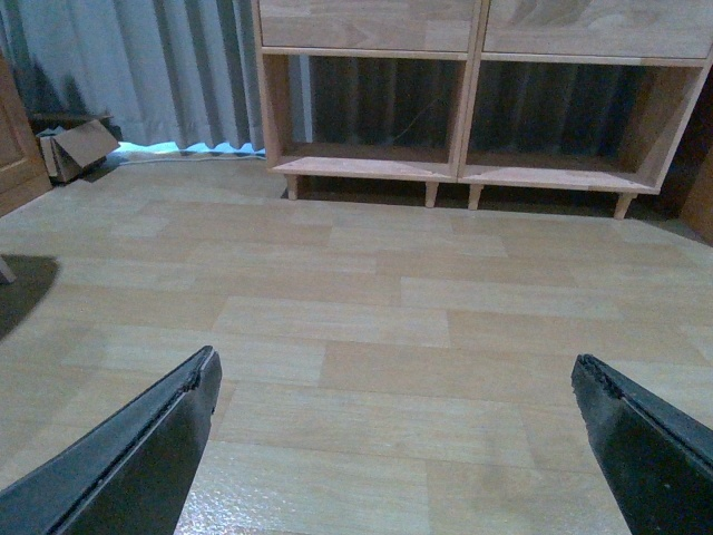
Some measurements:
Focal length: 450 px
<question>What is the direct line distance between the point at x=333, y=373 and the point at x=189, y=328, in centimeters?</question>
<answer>They're about 32.2 cm apart.</answer>
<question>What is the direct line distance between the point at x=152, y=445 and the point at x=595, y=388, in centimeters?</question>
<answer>They're about 8.7 cm apart.</answer>
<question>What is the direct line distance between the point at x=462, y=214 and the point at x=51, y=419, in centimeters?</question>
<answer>They're about 117.3 cm apart.</answer>
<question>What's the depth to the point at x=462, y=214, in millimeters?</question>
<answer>Close to 1420 mm.</answer>
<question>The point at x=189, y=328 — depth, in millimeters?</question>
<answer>About 905 mm.</answer>
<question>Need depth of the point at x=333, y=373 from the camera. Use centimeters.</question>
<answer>80.6 cm.</answer>
